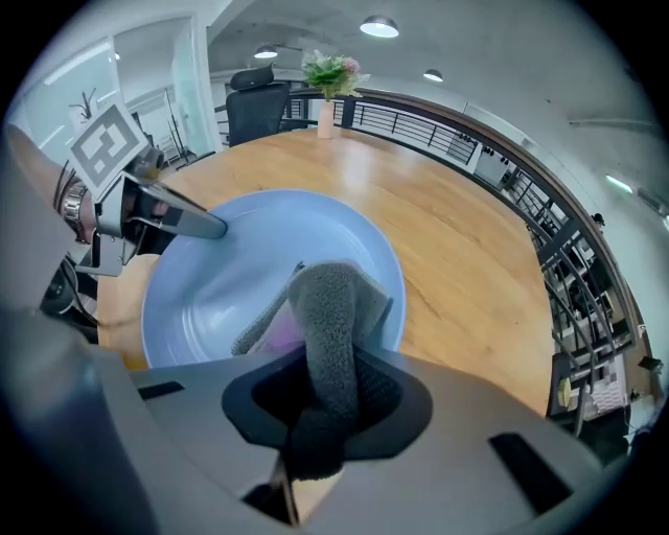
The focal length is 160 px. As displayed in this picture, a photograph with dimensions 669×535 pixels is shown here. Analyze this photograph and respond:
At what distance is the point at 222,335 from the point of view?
0.120 m

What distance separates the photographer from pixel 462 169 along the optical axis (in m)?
0.540

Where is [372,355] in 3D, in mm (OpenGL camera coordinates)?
(21, -50, -78)

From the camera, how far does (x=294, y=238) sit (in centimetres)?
18.5

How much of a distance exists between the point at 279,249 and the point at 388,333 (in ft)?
0.472

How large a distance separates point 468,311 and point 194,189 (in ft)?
1.752

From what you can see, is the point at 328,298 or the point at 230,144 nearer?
the point at 328,298

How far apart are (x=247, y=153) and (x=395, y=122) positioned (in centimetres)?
544.8

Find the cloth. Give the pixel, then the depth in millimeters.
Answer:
(329, 312), 91 millimeters

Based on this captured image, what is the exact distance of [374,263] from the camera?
15.9cm

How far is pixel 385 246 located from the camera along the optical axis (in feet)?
0.502

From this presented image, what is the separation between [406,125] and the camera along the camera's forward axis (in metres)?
3.533

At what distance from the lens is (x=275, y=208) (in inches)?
7.82

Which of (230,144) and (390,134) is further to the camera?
(390,134)

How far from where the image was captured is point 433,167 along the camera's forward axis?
45.0cm

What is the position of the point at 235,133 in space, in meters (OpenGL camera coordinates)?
(-0.734, 0.972, -0.846)

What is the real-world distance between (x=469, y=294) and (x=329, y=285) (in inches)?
7.86
